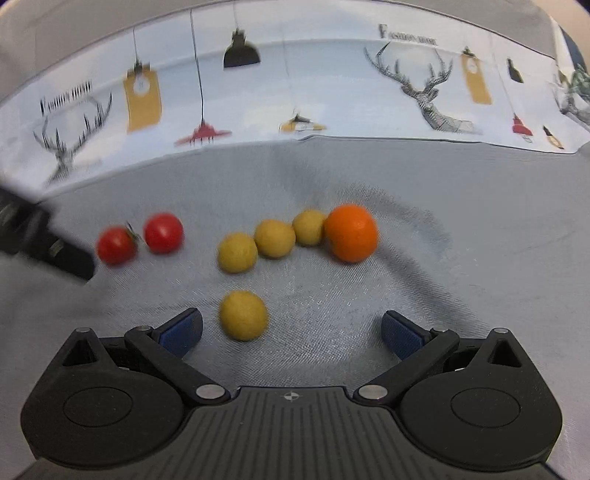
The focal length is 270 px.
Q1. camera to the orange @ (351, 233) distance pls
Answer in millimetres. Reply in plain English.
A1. I'd say 162 millimetres.

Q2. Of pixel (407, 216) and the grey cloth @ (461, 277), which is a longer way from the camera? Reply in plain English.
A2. My answer is pixel (407, 216).

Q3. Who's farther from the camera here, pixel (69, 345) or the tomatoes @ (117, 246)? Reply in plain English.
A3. The tomatoes @ (117, 246) is further away.

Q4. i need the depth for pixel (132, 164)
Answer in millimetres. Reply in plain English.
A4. 291 millimetres.

